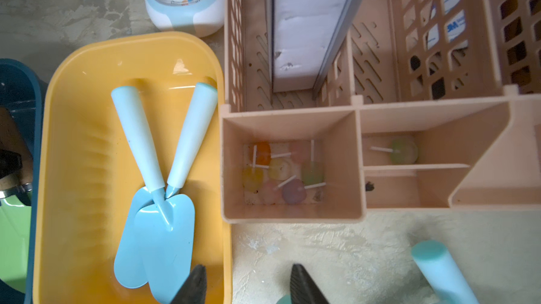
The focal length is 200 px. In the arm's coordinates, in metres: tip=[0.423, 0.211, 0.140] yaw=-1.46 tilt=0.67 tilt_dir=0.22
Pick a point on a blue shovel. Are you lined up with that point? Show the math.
Blue shovel: pixel (155, 248)
Going straight down, the gripper lands at: (258, 242)
Error right in the image: about -0.103 m
Error up in the image: about -0.006 m
Image right, in the arm's axes = (cos(yaw), sin(yaw)) = (cos(-1.46), sin(-1.46)) = (0.111, -0.994)
Image up, in the arm's axes = (-sin(yaw), cos(yaw)) = (0.994, 0.111)
Move = error right * image right + error up * image up = -0.103 * (0.111, -0.994) + (-0.006) * (0.994, 0.111) = (-0.017, 0.102) m
Goal = tip + move = (0.423, 0.211) + (-0.017, 0.102) = (0.406, 0.313) m
Length of the move = sqrt((-0.017)^2 + 0.102^2) = 0.103 m
Lined up (within 0.02 m)? 0.103 >= 0.02, so no
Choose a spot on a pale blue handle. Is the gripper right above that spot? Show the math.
Pale blue handle: pixel (125, 95)
Going straight down, the gripper lands at: (258, 242)
Error right in the image: about -0.131 m
Error up in the image: about 0.134 m
Image right, in the arm's axes = (cos(yaw), sin(yaw)) = (cos(-1.46), sin(-1.46)) = (0.111, -0.994)
Image up, in the arm's axes = (-sin(yaw), cos(yaw)) = (0.994, 0.111)
Move = error right * image right + error up * image up = -0.131 * (0.111, -0.994) + 0.134 * (0.994, 0.111) = (0.119, 0.145) m
Goal = tip + move = (0.423, 0.211) + (0.119, 0.145) = (0.542, 0.356) m
Length of the move = sqrt(0.119^2 + 0.145^2) = 0.188 m
Lined up (within 0.02 m)? 0.188 >= 0.02, so no
